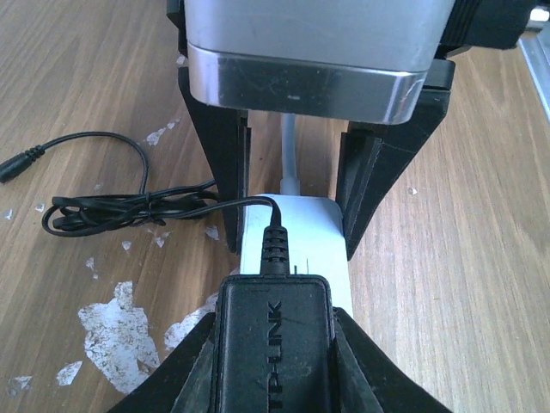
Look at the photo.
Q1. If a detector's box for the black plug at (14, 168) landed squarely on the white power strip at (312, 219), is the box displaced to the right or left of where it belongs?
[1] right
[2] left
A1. 1

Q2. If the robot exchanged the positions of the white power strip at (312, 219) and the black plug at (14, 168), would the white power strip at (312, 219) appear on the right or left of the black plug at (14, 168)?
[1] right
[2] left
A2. 2

